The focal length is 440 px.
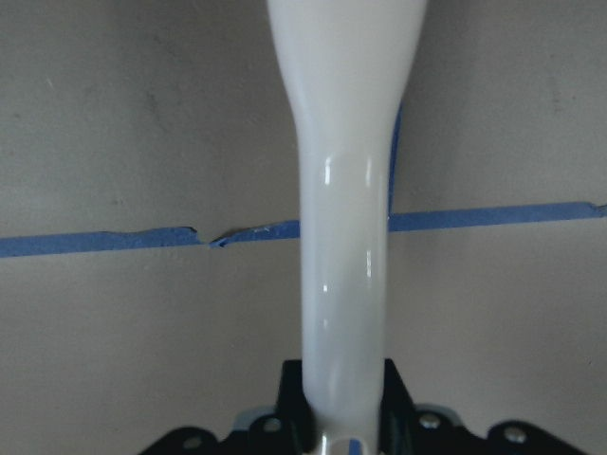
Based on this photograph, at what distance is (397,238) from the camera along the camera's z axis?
21.1 cm

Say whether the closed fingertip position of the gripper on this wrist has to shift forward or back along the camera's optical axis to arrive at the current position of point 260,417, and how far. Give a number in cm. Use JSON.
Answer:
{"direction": "back", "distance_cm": 4.5}

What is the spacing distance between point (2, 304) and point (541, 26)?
26.2 cm

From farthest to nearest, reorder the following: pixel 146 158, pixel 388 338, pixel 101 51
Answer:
pixel 388 338 > pixel 146 158 > pixel 101 51

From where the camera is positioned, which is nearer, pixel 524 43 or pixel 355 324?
pixel 355 324

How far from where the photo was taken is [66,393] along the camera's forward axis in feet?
0.792

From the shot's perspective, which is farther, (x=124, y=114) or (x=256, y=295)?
(x=256, y=295)

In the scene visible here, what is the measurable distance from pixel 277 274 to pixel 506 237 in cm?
11.5

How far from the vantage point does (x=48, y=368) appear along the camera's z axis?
9.06 inches

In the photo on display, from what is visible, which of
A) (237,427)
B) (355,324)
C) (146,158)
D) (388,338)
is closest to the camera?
(355,324)

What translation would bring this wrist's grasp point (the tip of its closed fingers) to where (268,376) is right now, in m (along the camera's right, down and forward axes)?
(-0.034, 0.028, 0.093)

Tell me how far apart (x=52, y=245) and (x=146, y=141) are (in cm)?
6.7

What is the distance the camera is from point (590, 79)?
179 mm

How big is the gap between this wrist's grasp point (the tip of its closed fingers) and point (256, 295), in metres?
0.075

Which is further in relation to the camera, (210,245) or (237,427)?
(237,427)

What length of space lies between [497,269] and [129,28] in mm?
200

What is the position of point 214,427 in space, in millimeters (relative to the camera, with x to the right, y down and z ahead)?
(-58, 125, 270)

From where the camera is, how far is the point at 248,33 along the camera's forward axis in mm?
156

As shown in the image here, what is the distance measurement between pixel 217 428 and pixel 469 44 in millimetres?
251

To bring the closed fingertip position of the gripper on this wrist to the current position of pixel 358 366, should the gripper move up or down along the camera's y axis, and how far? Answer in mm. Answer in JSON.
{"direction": "up", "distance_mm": 20}

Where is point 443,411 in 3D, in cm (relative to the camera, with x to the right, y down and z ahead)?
(3.6, 5.0, 11.6)

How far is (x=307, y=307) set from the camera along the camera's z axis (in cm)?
12.4

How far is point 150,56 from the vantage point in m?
0.157

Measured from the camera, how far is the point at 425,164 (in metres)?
0.191

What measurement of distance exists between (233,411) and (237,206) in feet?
0.467

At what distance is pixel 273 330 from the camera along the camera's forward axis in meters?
0.234

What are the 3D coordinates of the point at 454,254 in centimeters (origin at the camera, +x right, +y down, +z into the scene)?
(7.3, 1.5, 21.9)
